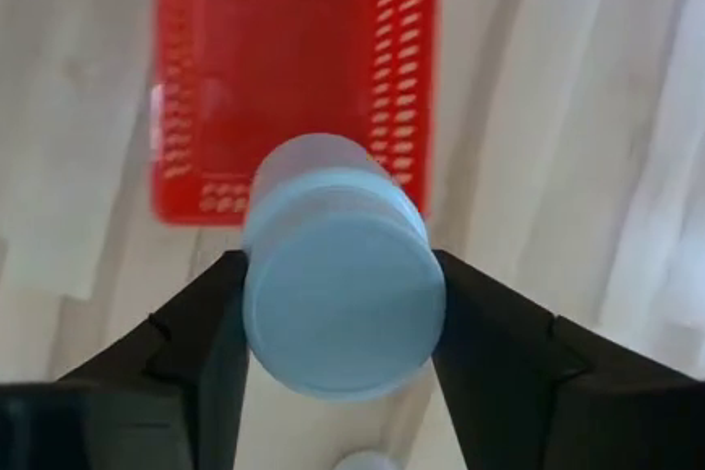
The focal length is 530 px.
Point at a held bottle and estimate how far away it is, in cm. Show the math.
Location: (341, 266)
Edge pixels: (248, 266), (440, 266)
Size in pixels = 440 − 248 = 192 px
Actual size ≈ 3.2 cm
Depth = focal length × actual size / size in pixels = 530 × 3.2 / 192 = 8.8 cm
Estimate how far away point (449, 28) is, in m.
0.276
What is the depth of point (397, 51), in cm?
24.2
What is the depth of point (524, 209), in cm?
29.8
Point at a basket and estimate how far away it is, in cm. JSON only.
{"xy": [294, 64], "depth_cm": 26.4}
